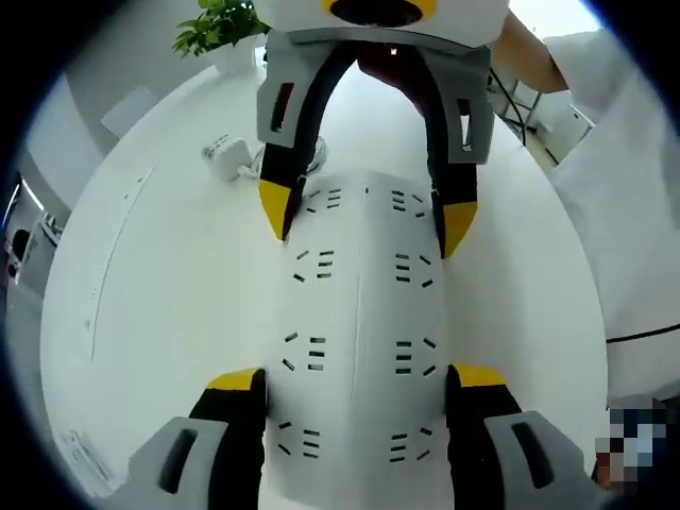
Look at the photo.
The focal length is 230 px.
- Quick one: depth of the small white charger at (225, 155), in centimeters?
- It's about 16.3 cm away.
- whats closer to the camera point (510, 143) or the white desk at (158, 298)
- The white desk at (158, 298) is in front.
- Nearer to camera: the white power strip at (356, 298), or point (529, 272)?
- The white power strip at (356, 298), I think.
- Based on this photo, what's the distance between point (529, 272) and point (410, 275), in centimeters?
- Around 11.7 cm.
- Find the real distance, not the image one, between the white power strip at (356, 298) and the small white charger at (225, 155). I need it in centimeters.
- I'd say 17.2 cm.
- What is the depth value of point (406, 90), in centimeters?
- Somewhere near 8.7 cm.
